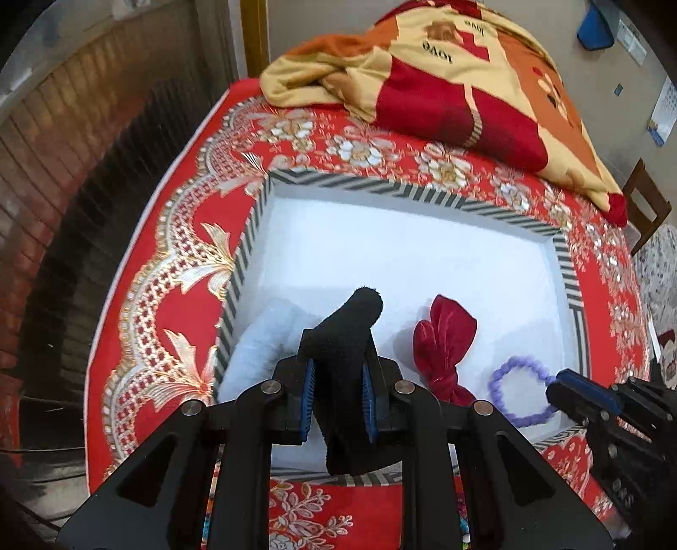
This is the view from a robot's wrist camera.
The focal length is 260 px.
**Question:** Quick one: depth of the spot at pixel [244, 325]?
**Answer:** 7.1 inches.

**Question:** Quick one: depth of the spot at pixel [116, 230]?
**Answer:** 11.1 inches.

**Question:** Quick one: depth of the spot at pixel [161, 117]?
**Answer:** 12.2 inches.

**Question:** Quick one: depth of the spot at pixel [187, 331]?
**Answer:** 7.2 inches.

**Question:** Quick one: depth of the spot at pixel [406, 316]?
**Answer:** 7.9 inches.

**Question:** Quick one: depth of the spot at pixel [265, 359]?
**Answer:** 5.5 inches.

